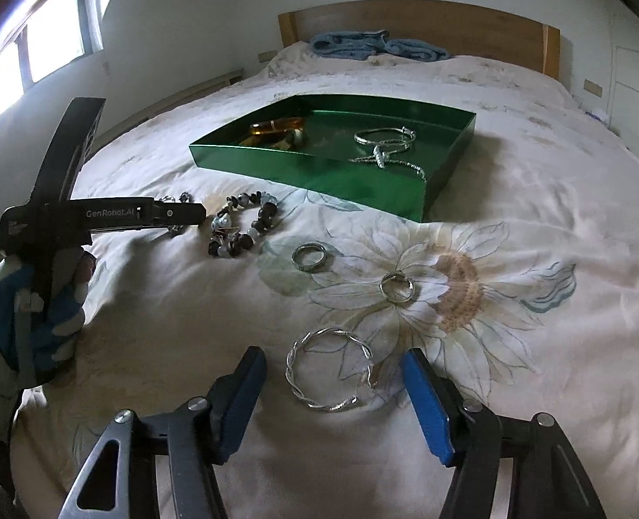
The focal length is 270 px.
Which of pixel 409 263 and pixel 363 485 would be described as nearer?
pixel 363 485

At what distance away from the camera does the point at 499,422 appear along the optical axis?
54 mm

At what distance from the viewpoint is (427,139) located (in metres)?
0.27

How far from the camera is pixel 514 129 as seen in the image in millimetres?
292

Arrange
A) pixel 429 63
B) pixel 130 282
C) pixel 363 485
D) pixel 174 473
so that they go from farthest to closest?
pixel 429 63, pixel 130 282, pixel 363 485, pixel 174 473

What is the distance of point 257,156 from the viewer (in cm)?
23.4

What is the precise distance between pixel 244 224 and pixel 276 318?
0.09 m

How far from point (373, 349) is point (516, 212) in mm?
154

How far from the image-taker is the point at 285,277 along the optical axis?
0.506 feet

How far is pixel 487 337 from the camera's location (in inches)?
4.06

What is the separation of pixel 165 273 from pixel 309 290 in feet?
0.38

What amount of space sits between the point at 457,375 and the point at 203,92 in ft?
7.03

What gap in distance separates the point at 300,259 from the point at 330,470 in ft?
0.38

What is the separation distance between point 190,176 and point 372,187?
0.24m

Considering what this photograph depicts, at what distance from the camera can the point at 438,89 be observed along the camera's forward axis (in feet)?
1.72

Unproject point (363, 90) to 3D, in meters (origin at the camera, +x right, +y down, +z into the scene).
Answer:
(0.095, -0.388, 0.521)

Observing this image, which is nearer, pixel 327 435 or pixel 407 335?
pixel 327 435

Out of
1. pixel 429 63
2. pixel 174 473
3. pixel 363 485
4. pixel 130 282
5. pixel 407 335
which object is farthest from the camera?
pixel 429 63

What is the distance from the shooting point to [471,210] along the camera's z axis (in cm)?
16.9

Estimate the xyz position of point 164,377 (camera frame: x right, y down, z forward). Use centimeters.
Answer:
(-8.4, 6.1, 11.6)

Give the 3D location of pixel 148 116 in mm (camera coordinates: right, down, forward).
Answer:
(-1055, -902, 1233)

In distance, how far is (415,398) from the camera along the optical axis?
8.5 centimetres

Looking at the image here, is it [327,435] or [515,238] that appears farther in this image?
[515,238]
